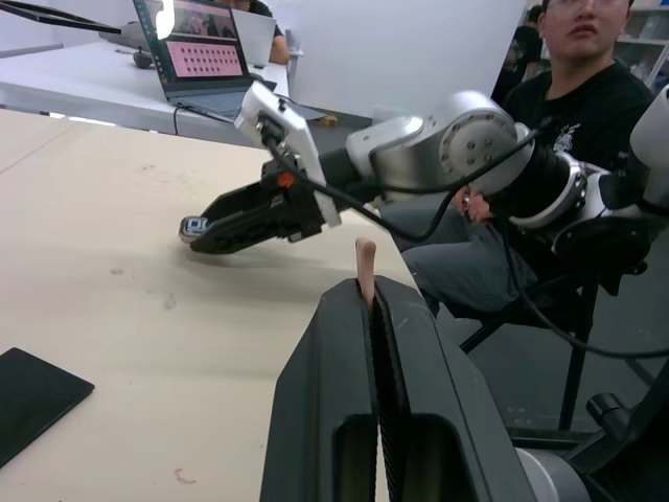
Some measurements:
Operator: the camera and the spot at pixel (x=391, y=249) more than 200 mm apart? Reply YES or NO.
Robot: YES
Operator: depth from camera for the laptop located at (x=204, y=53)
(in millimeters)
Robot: 988 mm
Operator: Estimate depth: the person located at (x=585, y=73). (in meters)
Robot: 0.923 m
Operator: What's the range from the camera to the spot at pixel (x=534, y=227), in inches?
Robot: 13.7 in
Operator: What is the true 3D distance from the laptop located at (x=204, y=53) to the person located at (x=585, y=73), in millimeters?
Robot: 892 mm
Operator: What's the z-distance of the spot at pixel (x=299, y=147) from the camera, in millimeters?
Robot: 295 mm
